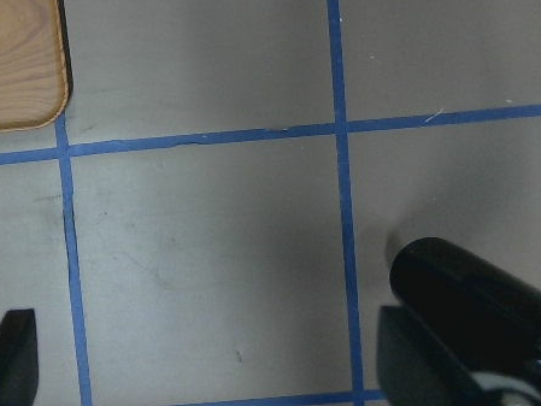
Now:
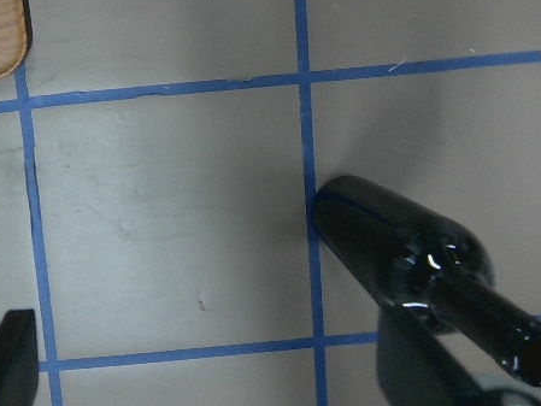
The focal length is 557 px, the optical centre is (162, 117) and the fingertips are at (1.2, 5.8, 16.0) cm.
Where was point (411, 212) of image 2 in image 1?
[481, 271]
